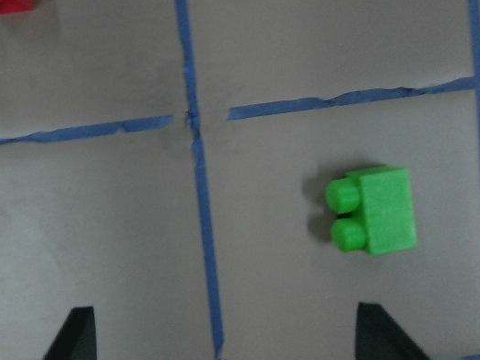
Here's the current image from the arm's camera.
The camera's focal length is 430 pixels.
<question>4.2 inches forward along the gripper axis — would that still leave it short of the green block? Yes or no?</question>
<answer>yes</answer>
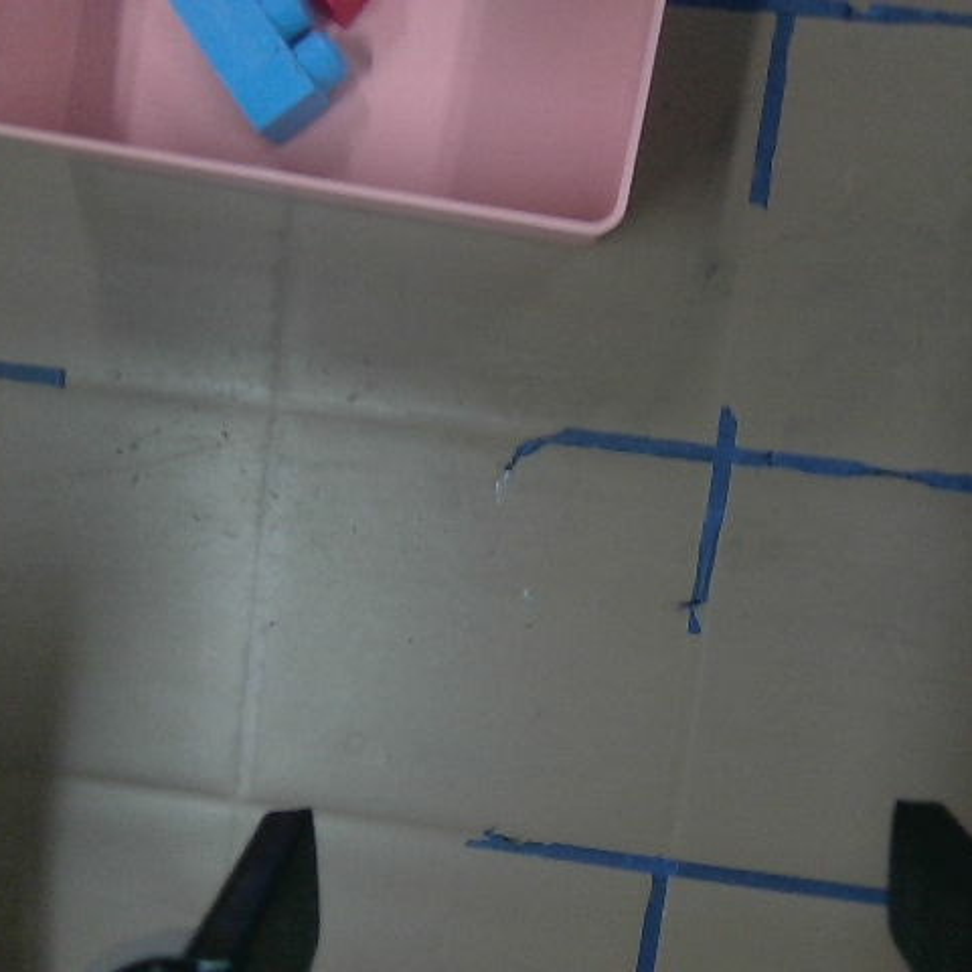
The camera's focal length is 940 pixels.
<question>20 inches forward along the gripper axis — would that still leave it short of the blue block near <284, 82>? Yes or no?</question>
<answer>no</answer>
